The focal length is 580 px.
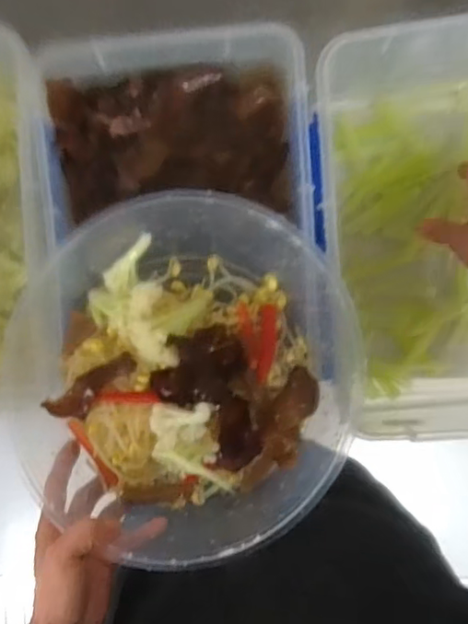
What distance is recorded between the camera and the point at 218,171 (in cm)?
60.6

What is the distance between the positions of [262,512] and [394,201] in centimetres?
36.9

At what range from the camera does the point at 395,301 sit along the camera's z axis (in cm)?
66.7

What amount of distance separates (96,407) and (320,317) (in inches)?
8.48

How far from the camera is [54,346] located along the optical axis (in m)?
0.539

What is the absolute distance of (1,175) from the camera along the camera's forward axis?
0.642 m

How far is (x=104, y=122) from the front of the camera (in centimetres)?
58.6

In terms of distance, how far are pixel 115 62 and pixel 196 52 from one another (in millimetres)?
76

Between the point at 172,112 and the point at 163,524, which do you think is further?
the point at 172,112

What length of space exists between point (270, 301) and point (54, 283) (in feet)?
0.652

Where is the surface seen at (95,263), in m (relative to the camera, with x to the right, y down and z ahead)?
(-0.131, -0.039, 0.537)

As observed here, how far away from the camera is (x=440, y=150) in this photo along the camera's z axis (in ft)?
2.190

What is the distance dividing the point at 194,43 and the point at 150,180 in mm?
127

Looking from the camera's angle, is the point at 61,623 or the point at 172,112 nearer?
the point at 61,623

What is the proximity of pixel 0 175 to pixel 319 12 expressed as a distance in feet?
1.288

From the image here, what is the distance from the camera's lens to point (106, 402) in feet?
1.596

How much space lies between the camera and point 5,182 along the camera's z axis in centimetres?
64.3

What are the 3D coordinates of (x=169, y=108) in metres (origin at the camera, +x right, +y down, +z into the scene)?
(-0.067, -0.189, 0.592)

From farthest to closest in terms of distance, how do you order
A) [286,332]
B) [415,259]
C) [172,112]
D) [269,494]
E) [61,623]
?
[415,259], [172,112], [286,332], [269,494], [61,623]

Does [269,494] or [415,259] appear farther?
[415,259]

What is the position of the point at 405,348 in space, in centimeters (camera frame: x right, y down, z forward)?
(18.4, 4.9, 66.3)

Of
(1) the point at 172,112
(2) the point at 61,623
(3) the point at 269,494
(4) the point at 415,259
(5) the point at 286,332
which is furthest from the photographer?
(4) the point at 415,259

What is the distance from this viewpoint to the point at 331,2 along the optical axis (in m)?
0.703
